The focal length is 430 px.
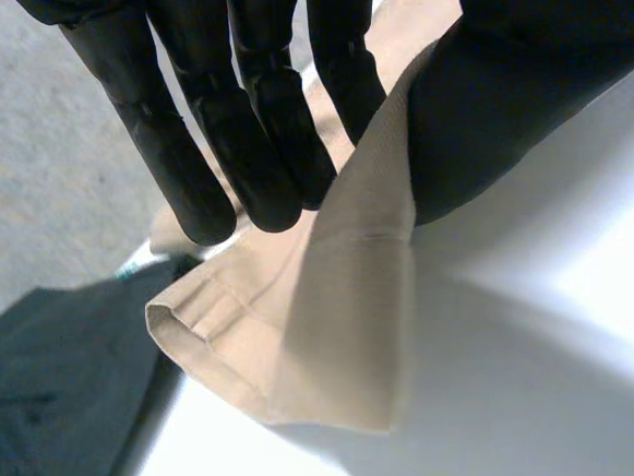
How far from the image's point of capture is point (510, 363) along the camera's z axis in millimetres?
153

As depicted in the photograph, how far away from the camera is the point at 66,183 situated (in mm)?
568

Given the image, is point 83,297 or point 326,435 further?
point 83,297

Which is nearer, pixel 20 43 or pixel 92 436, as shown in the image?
pixel 92 436

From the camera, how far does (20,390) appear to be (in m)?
0.29

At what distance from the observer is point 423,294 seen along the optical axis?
19.3 centimetres

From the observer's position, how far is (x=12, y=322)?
391mm

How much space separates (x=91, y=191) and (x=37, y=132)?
0.309 ft

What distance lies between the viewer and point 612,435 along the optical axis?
0.12 meters

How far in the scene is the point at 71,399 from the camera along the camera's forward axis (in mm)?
265

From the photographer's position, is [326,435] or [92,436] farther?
[92,436]

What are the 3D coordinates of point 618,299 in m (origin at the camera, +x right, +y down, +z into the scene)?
(0.103, 0.021, 0.144)

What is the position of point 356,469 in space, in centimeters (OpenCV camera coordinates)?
(1.5, 8.8, 16.2)

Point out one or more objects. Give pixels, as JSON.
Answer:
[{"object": "cloth", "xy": [331, 332]}]

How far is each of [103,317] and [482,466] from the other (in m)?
0.27

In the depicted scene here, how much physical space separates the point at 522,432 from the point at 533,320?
4.1cm

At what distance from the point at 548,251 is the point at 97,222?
1.912 feet

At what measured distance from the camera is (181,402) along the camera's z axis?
0.27 metres
